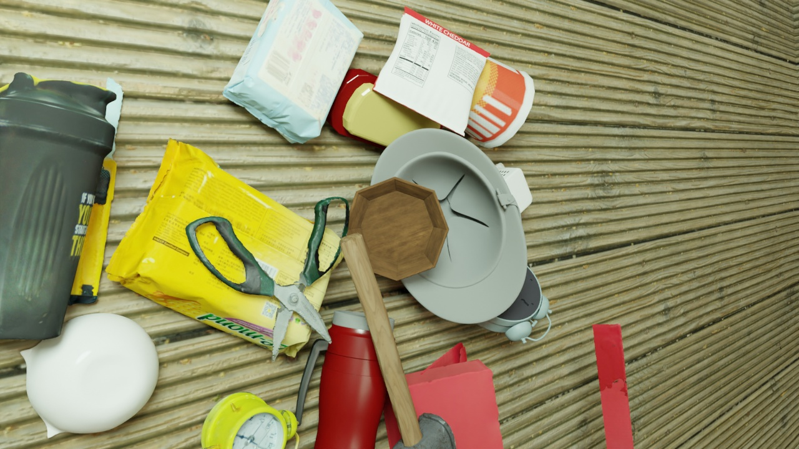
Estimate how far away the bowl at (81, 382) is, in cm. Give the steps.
Opposite edges: (25, 374), (158, 374)
Physical size ≈ 12.5 cm
Size in pixels = 158 − 25 = 133 px
Focal length ≈ 570 px
Depth = focal length × physical size ÷ size in pixels = 570 × 12.5 ÷ 133 = 53.6 cm
